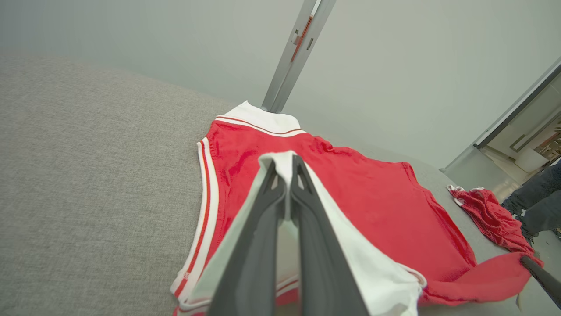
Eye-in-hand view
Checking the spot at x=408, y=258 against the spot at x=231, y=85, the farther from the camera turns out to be the spot at x=231, y=85.
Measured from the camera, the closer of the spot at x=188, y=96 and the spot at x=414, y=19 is the spot at x=188, y=96.
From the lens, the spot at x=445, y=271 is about 27 cm away.
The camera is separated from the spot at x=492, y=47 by 73 cm.
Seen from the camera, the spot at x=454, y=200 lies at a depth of 48 cm.
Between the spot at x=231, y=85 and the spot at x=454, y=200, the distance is 67 cm.
